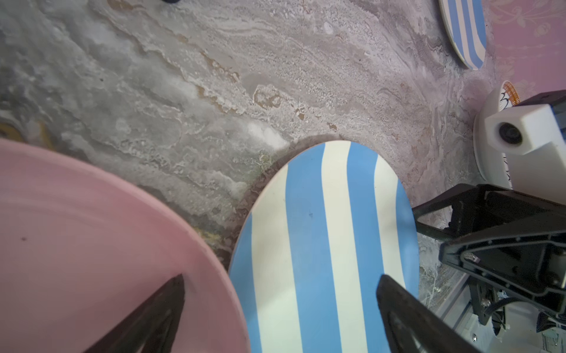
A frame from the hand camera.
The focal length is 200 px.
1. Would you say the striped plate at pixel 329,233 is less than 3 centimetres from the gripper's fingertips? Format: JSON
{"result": false}
